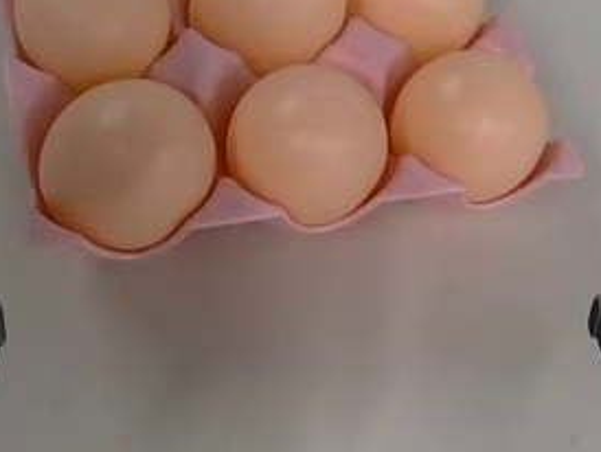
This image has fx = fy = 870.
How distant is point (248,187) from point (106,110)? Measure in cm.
3.6 centimeters
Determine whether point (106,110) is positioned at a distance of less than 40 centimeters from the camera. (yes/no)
yes
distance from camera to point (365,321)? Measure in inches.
8.4 inches
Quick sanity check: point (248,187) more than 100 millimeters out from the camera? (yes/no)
yes
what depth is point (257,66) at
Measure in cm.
21.5 centimeters
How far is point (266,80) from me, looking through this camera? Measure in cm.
20.1 centimeters
